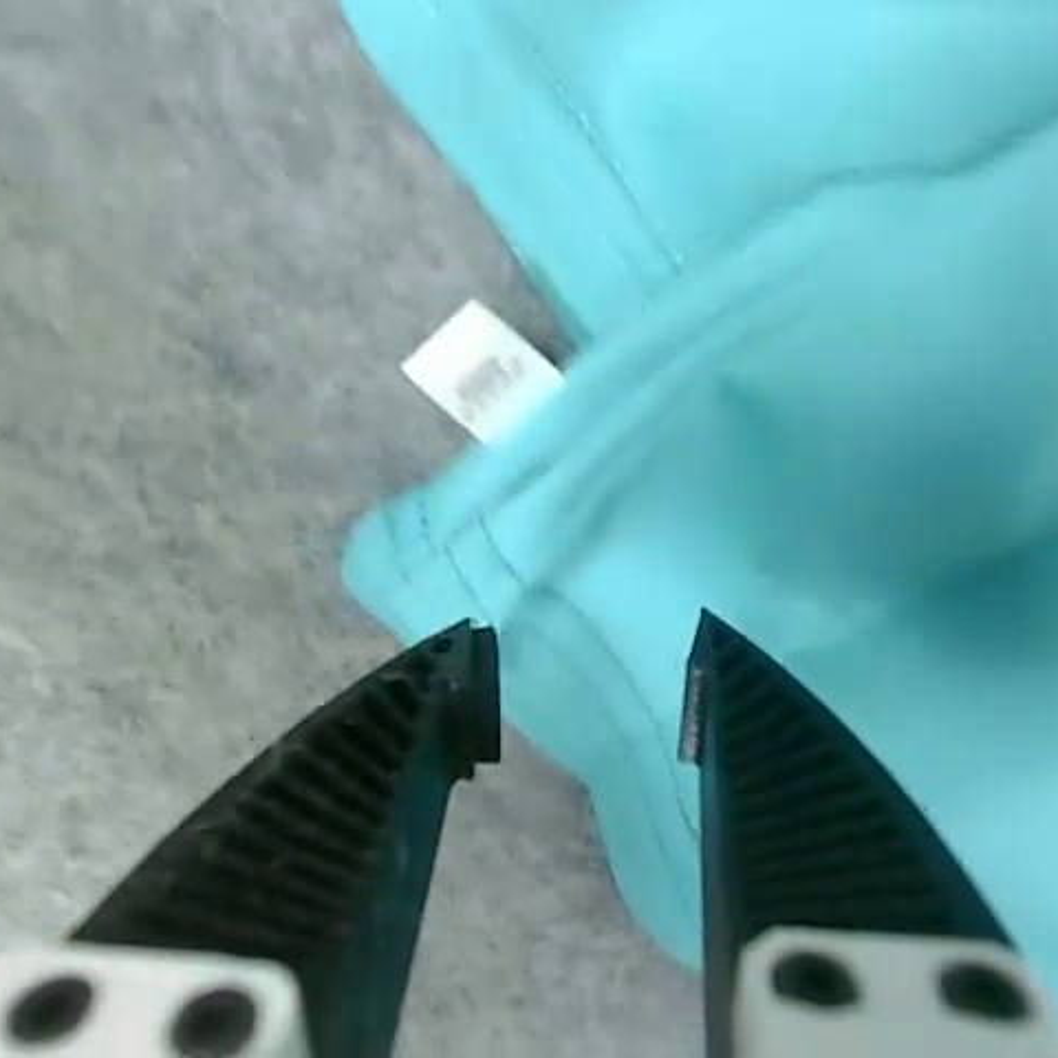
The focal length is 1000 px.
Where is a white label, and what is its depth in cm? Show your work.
Location: (474, 364)
Edge pixels: (439, 330), (525, 416)
Size in the image = sqrt((525 - 439)**2 + (416 - 330)**2) = 122 px
True size ~ 1.8 cm
Distance = focal length * true size / size in the image = 1000 * 1.8 / 122 = 14.8 cm
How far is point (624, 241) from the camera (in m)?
0.142
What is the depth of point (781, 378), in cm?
14.9
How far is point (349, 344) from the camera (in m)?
0.151
